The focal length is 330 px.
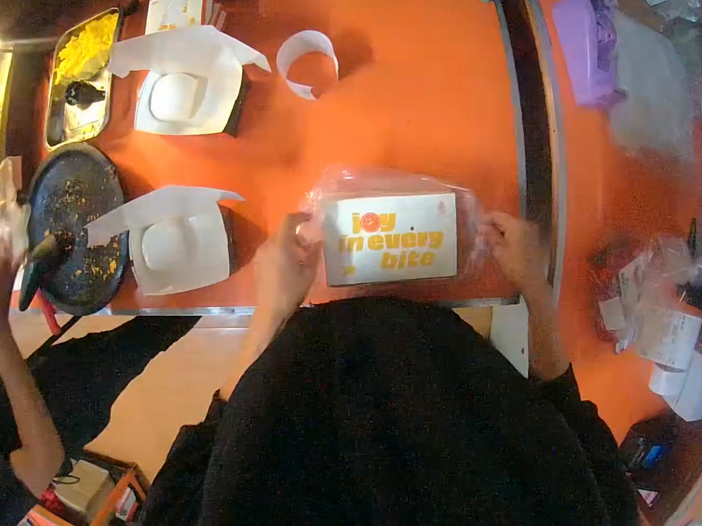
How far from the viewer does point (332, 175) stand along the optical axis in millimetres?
438

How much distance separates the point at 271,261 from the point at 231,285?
23.1 centimetres

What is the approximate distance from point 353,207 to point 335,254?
0.205 ft

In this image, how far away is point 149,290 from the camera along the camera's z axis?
1.620 ft

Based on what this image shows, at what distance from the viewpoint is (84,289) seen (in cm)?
50.5

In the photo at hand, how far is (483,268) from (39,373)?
1092 mm

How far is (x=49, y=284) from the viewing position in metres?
0.506

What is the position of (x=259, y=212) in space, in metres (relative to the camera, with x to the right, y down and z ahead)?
(-0.149, -0.085, 0.520)

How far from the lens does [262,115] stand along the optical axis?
49.6cm

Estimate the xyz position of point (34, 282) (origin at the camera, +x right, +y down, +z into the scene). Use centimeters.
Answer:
(-74.2, 2.5, 50.0)

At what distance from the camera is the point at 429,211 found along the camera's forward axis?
39.8 centimetres

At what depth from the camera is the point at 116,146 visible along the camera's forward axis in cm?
48.7

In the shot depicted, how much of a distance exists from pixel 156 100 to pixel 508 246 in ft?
1.936

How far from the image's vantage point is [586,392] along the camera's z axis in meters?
0.310

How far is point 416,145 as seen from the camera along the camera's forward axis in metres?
0.496

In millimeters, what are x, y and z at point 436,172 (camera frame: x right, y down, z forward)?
(136, -144, 496)

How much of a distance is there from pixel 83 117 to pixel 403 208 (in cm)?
68.5
